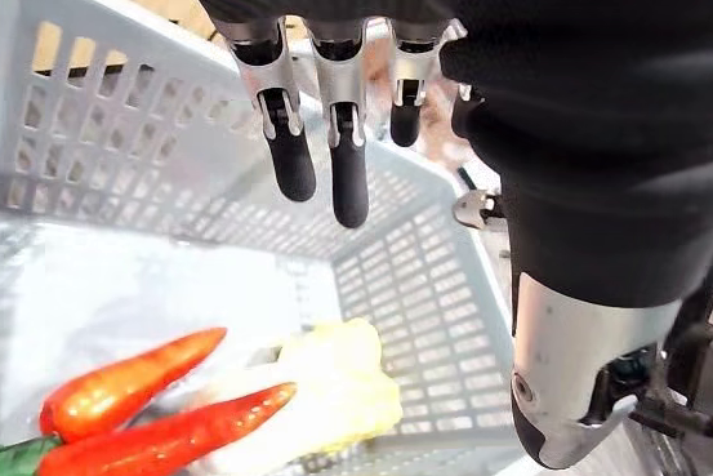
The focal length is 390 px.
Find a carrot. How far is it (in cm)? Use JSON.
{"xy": [105, 412], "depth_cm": 23.2}
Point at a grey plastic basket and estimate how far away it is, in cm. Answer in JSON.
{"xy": [130, 223], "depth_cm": 31.8}
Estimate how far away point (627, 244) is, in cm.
6.8
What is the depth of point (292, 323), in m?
0.394
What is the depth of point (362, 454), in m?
0.367
